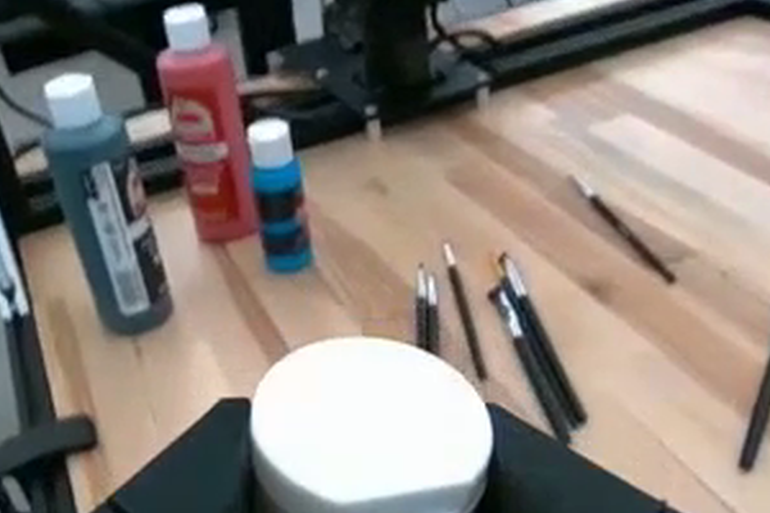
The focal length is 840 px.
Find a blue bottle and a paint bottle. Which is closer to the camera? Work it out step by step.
Blue bottle: pixel (275, 170), depth ≈ 52.7 cm
Paint bottle: pixel (88, 147), depth ≈ 46.2 cm
Comparison: 46.2 < 52.7
Closer: paint bottle
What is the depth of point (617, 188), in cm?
59.4
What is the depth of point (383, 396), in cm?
9.8
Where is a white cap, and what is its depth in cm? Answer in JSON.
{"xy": [186, 19], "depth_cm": 53.0}
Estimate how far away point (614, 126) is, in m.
0.669
